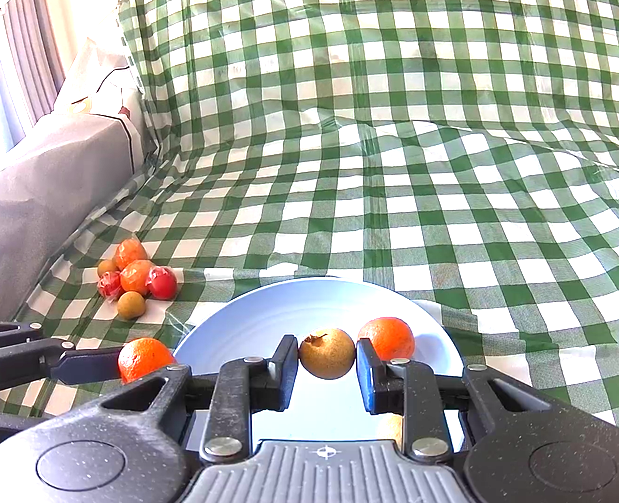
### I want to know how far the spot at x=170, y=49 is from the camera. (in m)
0.570 m

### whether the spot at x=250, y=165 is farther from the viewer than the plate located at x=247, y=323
yes

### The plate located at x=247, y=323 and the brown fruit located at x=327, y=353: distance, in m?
0.143 m

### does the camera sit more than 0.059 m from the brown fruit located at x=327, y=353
yes

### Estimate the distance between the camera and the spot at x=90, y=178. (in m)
0.449 m

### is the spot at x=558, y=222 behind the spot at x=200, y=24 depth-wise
no

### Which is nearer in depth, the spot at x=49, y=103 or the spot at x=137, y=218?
the spot at x=137, y=218

